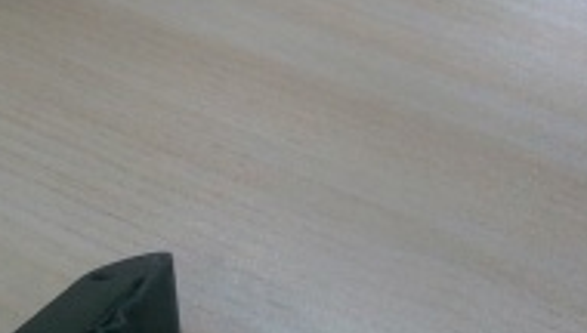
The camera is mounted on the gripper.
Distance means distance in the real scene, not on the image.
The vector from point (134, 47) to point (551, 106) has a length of 8 centimeters.
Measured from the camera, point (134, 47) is 14 centimeters away.
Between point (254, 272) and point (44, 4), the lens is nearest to point (254, 272).
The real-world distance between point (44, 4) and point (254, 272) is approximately 8 centimeters.
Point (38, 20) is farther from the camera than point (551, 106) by 3 centimeters.
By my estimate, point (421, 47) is 14 centimeters from the camera.
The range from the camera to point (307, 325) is 11 centimeters.
